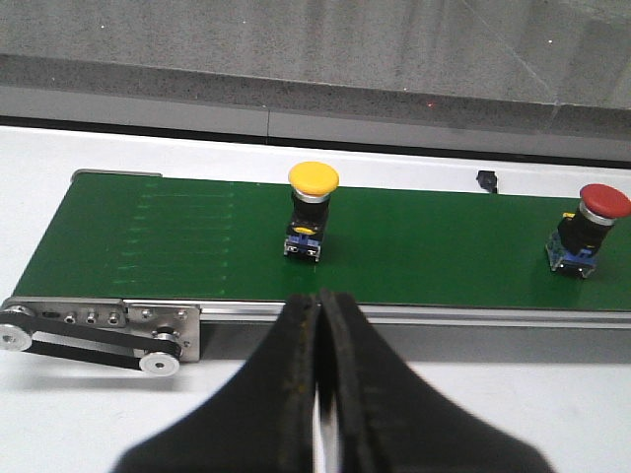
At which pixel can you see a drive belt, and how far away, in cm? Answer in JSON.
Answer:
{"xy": [91, 337], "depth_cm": 32.7}

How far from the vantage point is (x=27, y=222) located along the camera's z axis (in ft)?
1.60

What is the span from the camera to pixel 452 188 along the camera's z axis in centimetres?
61.9

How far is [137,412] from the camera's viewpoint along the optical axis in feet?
1.15

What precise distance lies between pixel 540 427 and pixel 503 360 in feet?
0.20

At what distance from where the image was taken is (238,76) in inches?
22.94

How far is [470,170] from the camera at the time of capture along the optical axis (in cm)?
65.7

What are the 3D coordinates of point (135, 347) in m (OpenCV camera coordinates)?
(-0.124, 0.091, 0.334)

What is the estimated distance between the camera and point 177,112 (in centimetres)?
62.1

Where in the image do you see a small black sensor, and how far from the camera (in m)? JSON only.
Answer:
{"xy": [485, 179], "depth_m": 0.626}

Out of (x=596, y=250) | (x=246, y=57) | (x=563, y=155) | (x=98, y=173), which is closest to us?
(x=596, y=250)

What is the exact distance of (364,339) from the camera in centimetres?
9.2

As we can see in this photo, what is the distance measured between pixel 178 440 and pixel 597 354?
1.558 ft

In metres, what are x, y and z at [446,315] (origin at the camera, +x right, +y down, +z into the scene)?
(0.100, 0.078, 0.373)

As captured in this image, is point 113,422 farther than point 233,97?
No

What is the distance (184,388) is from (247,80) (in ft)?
1.20

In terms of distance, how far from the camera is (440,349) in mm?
425

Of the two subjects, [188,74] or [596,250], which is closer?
[596,250]

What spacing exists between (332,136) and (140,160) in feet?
0.81
